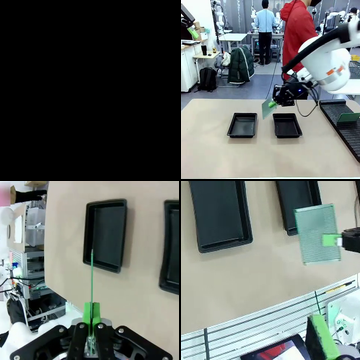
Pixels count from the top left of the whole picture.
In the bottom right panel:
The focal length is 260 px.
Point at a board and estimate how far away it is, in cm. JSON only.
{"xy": [313, 230], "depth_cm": 51.4}
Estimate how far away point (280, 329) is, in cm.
89.3
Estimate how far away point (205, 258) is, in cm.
62.6
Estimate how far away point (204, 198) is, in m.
0.61
